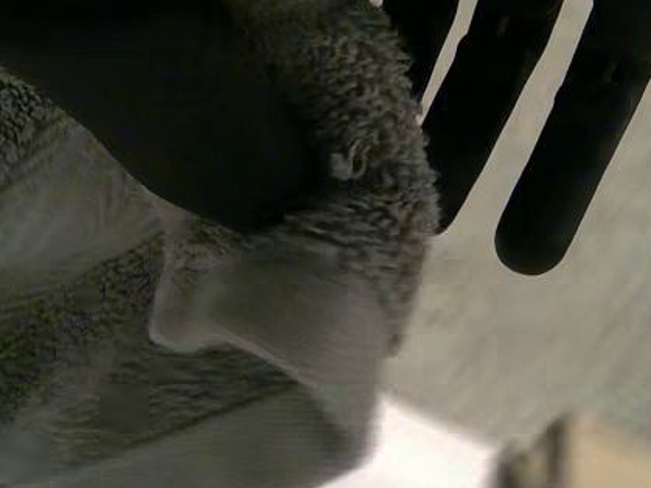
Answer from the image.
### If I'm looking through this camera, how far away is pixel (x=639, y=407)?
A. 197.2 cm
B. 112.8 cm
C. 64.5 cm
C.

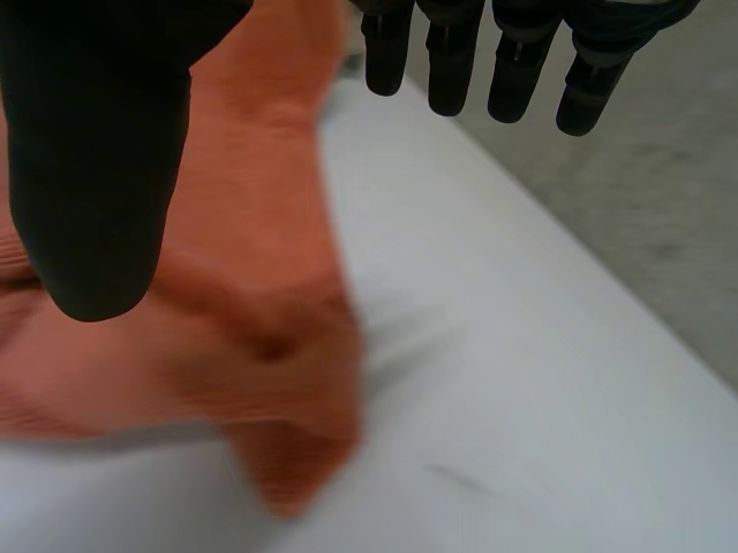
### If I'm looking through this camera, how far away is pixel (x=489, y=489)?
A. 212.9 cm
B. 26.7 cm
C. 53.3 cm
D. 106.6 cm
B.

